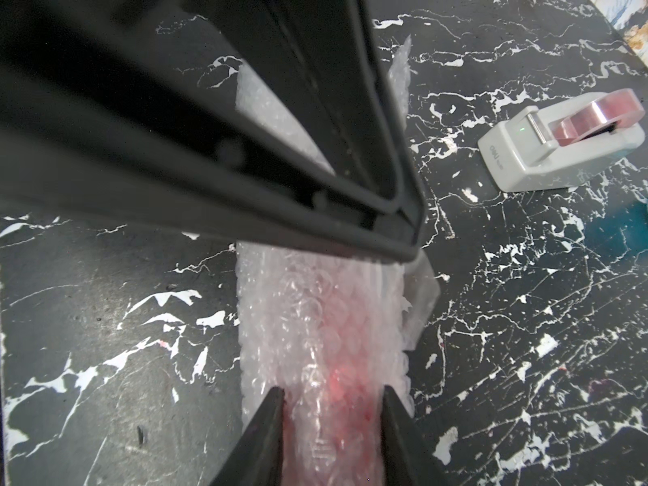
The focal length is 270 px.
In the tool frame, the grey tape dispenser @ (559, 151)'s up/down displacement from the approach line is 0.054 metres up.
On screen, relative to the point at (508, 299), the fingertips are lower.
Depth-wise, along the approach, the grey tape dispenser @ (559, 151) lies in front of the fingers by 0.160 metres.
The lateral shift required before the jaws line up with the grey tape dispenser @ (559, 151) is 0.175 metres right.
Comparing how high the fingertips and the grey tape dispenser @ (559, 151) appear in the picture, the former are lower.
